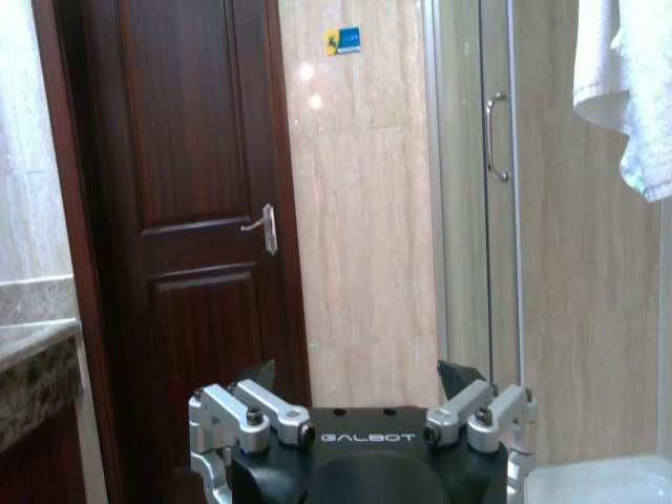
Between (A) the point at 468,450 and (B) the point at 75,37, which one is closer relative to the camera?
(A) the point at 468,450

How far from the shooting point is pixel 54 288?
1252 millimetres

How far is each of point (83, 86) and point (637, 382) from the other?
2.38 metres

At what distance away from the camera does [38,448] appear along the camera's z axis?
1152mm

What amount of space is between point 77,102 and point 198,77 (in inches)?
16.98

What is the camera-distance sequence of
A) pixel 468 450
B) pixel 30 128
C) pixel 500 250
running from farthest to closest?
pixel 30 128 → pixel 500 250 → pixel 468 450

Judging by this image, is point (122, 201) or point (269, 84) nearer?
point (269, 84)

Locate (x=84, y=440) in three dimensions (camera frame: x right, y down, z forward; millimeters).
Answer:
(-997, 547, 1328)

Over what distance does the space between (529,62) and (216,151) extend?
1236 mm

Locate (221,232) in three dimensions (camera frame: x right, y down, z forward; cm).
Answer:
(-47.5, -6.9, 137.8)

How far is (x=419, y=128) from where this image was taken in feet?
4.19

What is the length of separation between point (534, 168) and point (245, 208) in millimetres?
1151

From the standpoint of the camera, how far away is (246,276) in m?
1.40

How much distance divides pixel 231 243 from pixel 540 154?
49.20 inches

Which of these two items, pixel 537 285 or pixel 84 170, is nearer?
pixel 84 170

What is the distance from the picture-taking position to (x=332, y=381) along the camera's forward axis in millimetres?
1347

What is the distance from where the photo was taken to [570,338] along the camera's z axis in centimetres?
138.9

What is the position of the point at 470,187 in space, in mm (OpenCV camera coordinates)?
(478, -184, 1226)

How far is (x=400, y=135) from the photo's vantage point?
4.191ft

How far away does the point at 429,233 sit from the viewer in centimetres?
131.0

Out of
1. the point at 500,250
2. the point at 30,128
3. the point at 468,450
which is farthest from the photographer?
the point at 30,128

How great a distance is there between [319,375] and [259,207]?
55.6 centimetres

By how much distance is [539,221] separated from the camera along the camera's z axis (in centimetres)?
134.5
